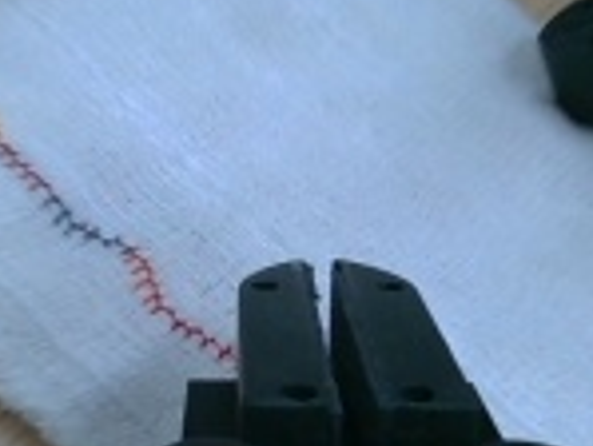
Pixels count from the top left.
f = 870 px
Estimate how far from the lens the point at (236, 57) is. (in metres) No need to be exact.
0.17 m
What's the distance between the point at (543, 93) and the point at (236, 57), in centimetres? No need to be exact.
7 cm
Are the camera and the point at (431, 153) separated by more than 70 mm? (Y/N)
Y
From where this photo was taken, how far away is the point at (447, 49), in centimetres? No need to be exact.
19 cm
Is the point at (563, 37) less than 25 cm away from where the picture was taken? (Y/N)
Y
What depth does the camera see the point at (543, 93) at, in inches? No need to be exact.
7 in
